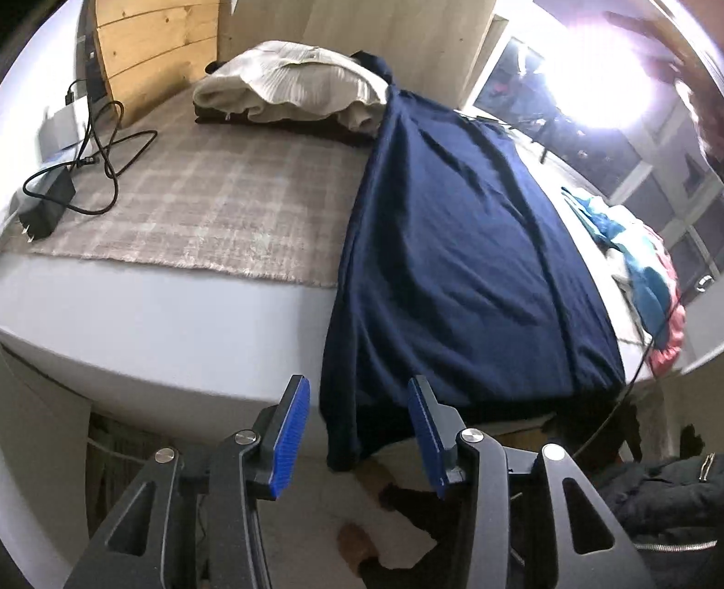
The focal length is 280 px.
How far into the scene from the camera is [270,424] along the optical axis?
8.2 centimetres

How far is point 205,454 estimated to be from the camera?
0.222 feet

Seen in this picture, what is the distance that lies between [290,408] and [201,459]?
0.123ft

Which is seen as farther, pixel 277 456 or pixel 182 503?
pixel 277 456

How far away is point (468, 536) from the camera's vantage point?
40mm

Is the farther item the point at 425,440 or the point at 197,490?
the point at 425,440

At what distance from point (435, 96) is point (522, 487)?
69.3 centimetres

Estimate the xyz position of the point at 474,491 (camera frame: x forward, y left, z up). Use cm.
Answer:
(5.2, -2.7, -4.7)

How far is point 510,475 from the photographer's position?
0.059 m

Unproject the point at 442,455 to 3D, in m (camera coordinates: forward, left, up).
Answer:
(0.068, -0.023, -0.045)

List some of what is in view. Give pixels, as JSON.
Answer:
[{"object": "long navy garment", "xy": [460, 235]}, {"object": "white table", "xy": [157, 336]}, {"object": "grey plaid cloth", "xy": [189, 198]}, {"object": "black power adapter", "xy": [44, 207]}, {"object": "dark jacket", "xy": [672, 498]}, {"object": "beige garment", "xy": [295, 83]}]

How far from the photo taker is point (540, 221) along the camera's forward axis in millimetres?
302

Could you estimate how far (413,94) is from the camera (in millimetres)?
474

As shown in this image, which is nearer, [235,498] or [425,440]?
[235,498]

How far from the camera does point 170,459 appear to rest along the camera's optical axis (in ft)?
0.193

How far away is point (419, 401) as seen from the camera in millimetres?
95

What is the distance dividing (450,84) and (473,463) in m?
0.701

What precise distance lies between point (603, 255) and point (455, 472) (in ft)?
1.899
